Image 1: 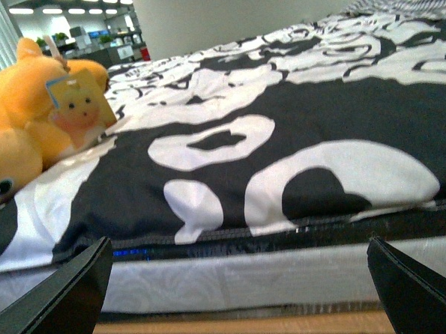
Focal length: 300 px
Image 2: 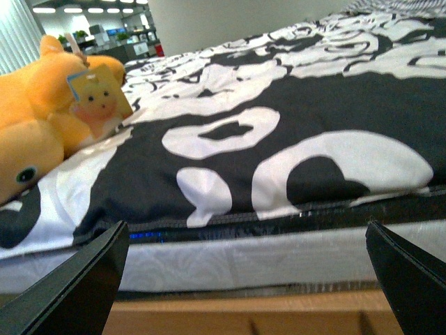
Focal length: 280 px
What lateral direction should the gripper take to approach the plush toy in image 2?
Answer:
left
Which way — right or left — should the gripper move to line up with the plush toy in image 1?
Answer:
left
